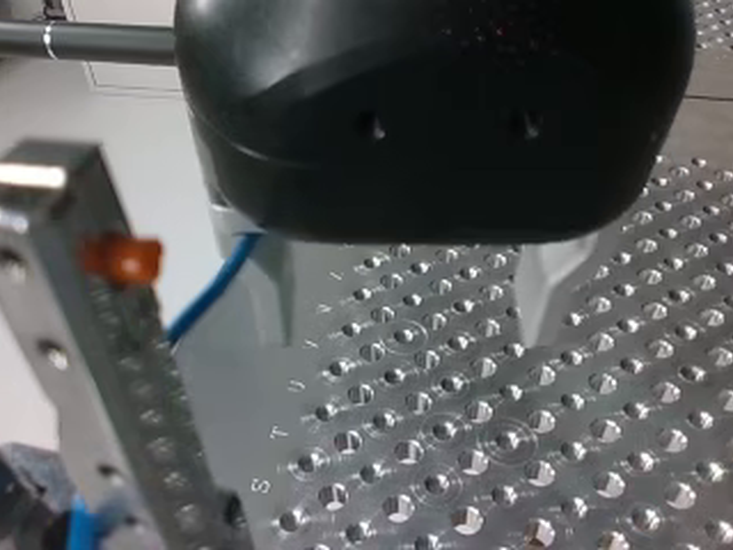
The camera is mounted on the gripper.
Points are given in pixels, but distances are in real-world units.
What's the as-the-crow-flies distance from the spot at pixel column 438, row 519 to the spot at pixel column 301, row 269?
about 12.5 cm

Which is closest to the camera between the spot at pixel column 679, row 427 and the spot at pixel column 301, row 269?
the spot at pixel column 679, row 427

In this picture, how far from the camera is the spot at pixel column 676, row 386?
about 23.7 cm

What's the distance to the spot at pixel column 438, row 519 from the camera position?
about 20.2 cm

How much distance separates the camera from the spot at pixel column 649, row 289?
about 27.3 cm

Ranking the spot at pixel column 667, row 271 and the spot at pixel column 136, row 134 by distance from the camera, which comes out farther?
the spot at pixel column 136, row 134

